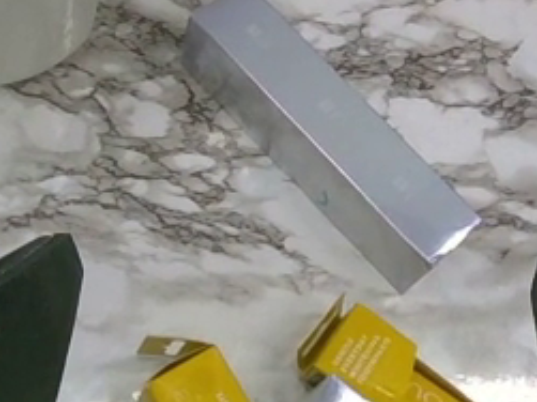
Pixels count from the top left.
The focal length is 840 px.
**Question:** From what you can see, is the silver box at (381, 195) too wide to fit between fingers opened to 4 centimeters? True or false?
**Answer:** true

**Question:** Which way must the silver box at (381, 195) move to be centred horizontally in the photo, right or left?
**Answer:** left

